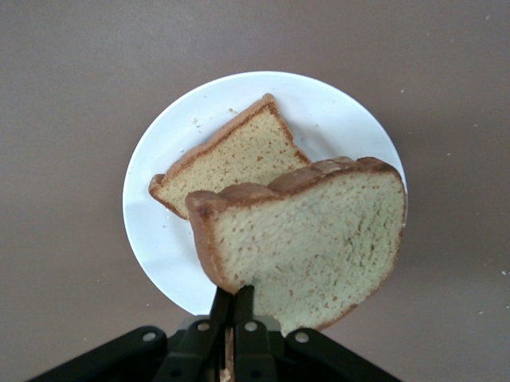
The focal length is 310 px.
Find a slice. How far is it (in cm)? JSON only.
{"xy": [312, 238], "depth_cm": 16.7}
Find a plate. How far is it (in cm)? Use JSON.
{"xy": [330, 125], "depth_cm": 22.9}
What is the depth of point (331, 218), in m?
0.168
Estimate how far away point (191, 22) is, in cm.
23.2
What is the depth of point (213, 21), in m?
0.233
